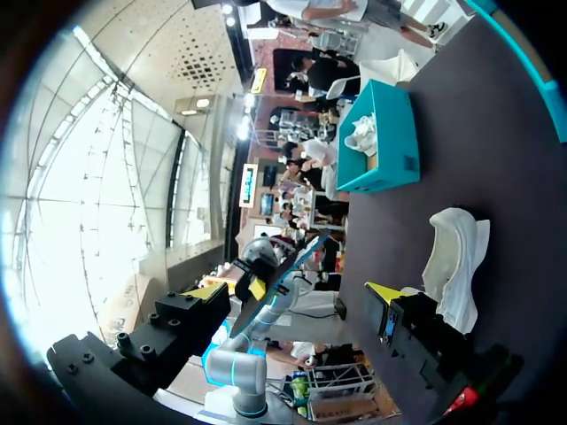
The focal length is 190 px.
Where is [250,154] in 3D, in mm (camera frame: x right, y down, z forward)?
(-1735, -2383, 6591)

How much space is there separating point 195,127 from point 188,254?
4.476 m

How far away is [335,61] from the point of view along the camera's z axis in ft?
4.817

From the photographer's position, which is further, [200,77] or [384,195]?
[200,77]

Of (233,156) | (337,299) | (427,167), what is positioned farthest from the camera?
(233,156)

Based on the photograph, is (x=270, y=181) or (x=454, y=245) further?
(x=270, y=181)

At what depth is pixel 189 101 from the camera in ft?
15.065

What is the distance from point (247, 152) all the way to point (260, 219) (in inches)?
102.20

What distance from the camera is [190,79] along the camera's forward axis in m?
4.084

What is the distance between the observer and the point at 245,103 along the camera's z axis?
547.9 cm

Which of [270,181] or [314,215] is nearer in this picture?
[314,215]

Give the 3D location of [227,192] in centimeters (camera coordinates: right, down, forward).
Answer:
(-274.3, -100.3, 700.8)

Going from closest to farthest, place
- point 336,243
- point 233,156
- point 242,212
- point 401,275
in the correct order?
1. point 401,275
2. point 336,243
3. point 233,156
4. point 242,212

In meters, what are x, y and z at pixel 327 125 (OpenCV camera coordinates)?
(0.800, -2.399, 4.373)

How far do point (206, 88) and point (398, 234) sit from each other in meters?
6.920

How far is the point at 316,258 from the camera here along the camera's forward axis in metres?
2.721

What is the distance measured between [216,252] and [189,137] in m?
4.531

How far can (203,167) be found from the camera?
597.5cm

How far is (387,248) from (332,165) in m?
1.948

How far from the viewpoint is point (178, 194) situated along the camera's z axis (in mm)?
5325

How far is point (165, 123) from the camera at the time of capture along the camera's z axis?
4.246 m

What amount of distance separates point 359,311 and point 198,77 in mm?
6992

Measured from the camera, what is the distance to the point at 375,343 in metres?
0.515
